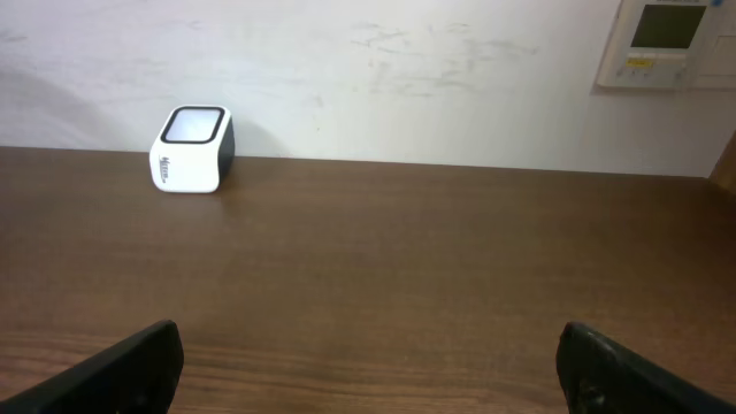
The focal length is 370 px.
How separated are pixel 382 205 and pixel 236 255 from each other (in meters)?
0.20

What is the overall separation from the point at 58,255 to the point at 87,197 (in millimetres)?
135

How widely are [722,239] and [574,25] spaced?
1.117 ft

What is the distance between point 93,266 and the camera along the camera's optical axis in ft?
1.22

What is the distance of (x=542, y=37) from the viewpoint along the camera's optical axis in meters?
0.53

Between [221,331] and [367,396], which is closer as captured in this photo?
[367,396]

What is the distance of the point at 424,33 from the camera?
535 millimetres

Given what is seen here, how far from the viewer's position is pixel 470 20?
1.722 feet

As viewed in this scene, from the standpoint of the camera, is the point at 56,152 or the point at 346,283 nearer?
the point at 346,283

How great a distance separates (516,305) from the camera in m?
0.35

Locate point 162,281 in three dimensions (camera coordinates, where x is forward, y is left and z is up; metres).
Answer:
(0.358, 0.195, -0.073)

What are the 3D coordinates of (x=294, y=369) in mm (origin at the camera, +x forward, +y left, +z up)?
(279, 52, -123)

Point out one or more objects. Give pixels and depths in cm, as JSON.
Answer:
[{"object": "scanner", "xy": [192, 147], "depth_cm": 49.3}, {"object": "wall panel", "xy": [667, 45], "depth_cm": 53.1}]

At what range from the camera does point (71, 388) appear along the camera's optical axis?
6.2 cm

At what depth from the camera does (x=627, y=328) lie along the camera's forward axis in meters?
0.33

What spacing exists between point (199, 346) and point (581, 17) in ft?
2.02

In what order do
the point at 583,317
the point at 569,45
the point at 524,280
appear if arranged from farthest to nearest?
1. the point at 569,45
2. the point at 524,280
3. the point at 583,317

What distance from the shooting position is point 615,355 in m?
0.07
